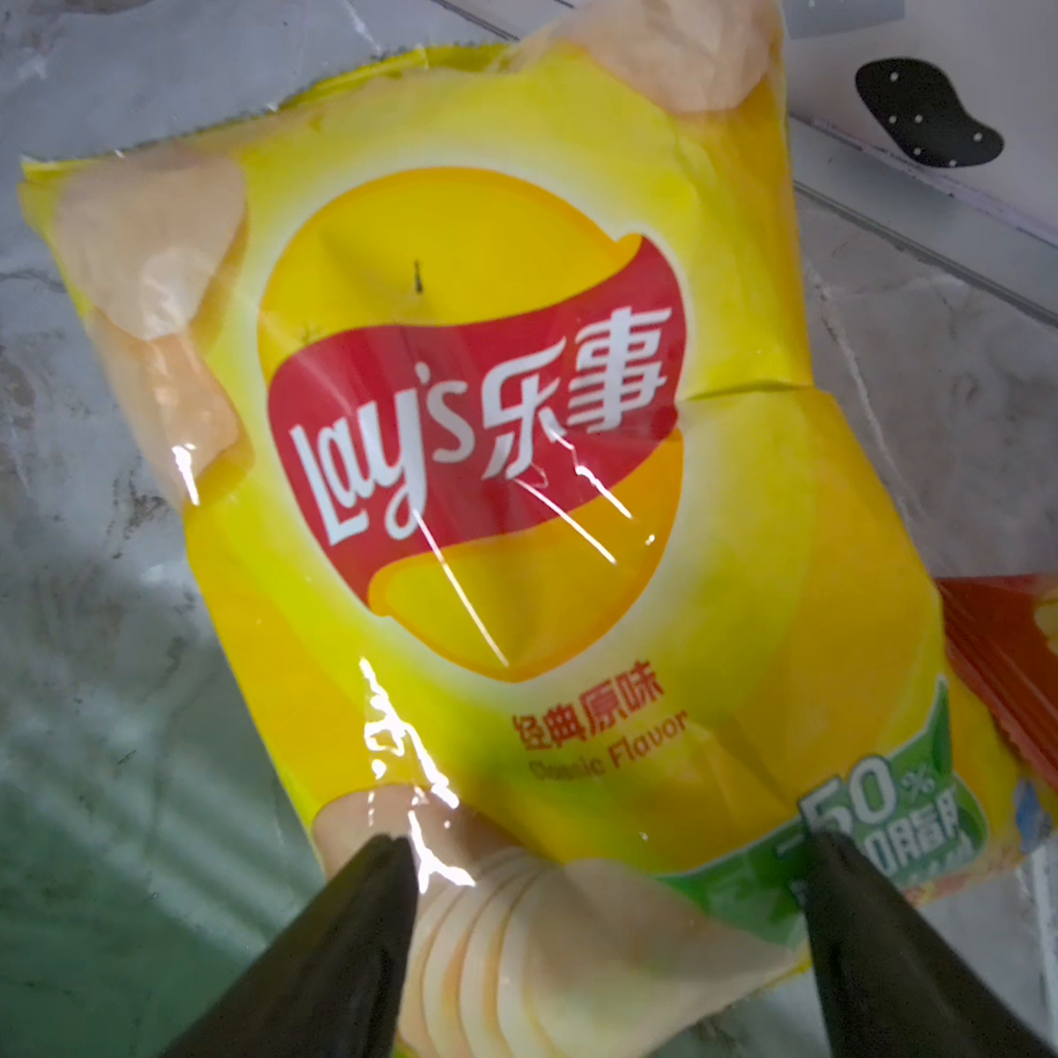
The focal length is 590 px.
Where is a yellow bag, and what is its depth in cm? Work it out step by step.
Position in the image: (572, 597)
Edge pixels: (383, 62), (709, 1012)
Apparent size = √((709 − 383)² + (1012 − 62)²) = 1004 px
True size ≈ 16.0 cm
Depth = focal length × true size / apparent size = 590 × 16.0 / 1004 = 9.4 cm
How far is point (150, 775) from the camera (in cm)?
17.6
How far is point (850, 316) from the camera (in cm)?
17.9
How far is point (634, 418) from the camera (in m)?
0.094
